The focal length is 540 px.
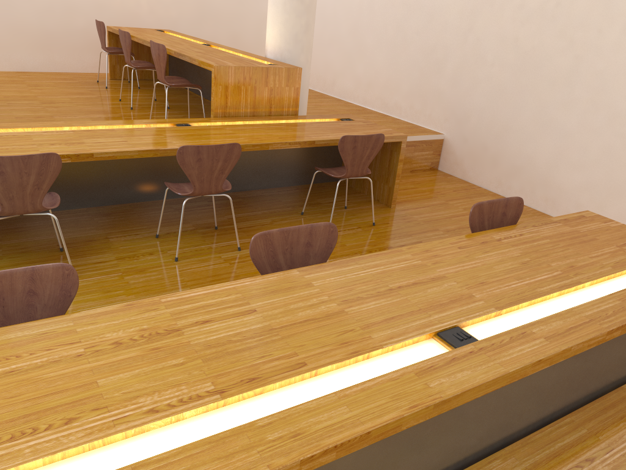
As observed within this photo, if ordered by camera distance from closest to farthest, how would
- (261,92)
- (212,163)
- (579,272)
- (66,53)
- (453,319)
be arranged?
(453,319) → (579,272) → (212,163) → (261,92) → (66,53)

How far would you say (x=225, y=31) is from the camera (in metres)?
7.65

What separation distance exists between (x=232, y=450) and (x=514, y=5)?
4.69m

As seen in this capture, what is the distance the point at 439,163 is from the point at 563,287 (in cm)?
380

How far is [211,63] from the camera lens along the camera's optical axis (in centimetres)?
407

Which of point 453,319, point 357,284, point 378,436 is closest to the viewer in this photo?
point 378,436

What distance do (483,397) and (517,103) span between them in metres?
3.90

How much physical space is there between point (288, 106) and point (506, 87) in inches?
78.6

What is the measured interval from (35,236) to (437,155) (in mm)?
3841

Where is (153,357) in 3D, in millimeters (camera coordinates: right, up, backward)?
(-412, -316, -1398)

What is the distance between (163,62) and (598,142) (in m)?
3.46

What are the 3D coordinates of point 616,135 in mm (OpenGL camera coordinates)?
(2297, 752, -4103)

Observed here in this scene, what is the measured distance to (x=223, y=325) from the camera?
5.13 ft

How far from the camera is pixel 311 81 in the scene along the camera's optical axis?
24.4 feet

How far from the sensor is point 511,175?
16.2 feet

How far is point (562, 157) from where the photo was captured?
14.8ft

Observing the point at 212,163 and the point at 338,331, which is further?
the point at 212,163

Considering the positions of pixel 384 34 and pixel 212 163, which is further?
pixel 384 34

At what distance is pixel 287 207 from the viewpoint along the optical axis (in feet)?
13.8

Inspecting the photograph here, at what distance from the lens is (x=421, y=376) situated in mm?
1438

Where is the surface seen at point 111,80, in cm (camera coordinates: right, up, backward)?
(-243, 186, -654)

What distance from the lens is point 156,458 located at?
43.4 inches

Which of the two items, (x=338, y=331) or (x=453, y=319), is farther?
(x=453, y=319)
